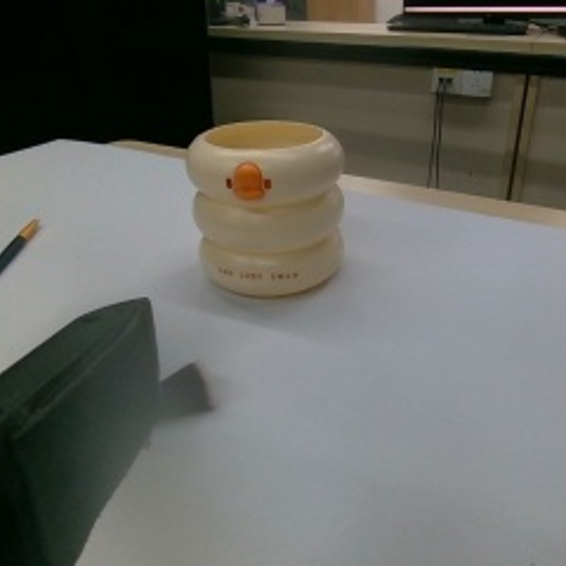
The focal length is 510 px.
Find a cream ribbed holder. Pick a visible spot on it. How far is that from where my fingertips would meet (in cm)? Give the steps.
Where the fingertips would meet: at (398, 311), depth ≈ 11.2 cm
Cream ribbed holder: at (262, 166), depth ≈ 29.8 cm
Ahead = object depth − fingertip depth = 29.8 − 11.2 = 18.6 cm
Right of the fingertips ≈ -6.4 cm
Down from the fingertips ≈ -7.3 cm
Straight-line distance = √(ahead² + right² + down²) = √(18.6² + (-6.4)² + (-7.3)²) = 21.0 cm
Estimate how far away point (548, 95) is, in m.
1.456
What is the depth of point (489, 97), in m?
1.501
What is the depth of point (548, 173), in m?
1.548
